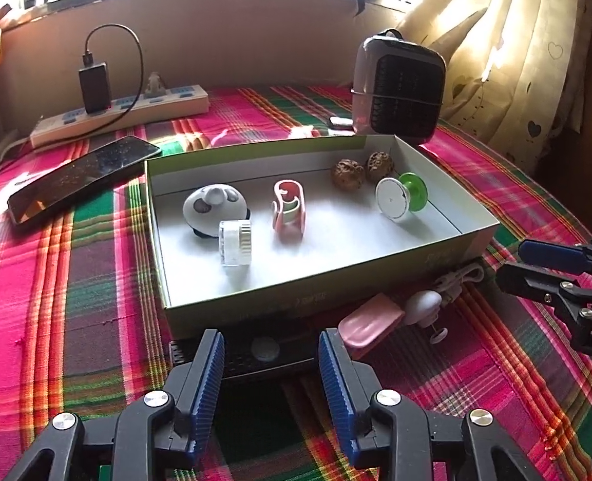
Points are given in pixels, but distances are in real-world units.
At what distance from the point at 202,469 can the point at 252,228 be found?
15.9cm

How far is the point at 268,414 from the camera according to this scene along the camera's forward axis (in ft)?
0.428

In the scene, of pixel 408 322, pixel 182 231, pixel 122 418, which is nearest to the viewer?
pixel 122 418

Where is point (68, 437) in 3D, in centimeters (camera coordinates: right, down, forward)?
(-5.4, 4.7, 5.0)

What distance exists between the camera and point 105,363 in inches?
5.29

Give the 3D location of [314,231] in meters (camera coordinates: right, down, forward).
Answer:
(0.013, -0.007, 0.228)

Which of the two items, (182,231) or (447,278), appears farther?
(182,231)

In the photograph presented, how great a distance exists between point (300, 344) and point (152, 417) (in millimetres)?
82

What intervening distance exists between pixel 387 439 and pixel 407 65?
0.362 metres

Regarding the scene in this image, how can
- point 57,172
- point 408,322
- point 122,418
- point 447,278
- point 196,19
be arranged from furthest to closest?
point 196,19 → point 57,172 → point 447,278 → point 408,322 → point 122,418

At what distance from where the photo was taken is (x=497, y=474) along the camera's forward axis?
48mm

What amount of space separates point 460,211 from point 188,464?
26.4cm

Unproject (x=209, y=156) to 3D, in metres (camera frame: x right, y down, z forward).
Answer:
(-0.068, -0.067, 0.239)

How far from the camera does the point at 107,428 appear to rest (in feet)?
0.202

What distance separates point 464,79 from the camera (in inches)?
23.27

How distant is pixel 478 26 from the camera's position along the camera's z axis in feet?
1.616

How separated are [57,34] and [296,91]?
450mm

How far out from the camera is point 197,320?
13.4cm

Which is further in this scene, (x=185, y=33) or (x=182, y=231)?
(x=185, y=33)

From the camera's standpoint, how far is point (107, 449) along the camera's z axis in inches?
2.21

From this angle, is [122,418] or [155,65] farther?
[155,65]

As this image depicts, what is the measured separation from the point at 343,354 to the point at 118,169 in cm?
25.7

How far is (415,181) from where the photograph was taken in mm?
247
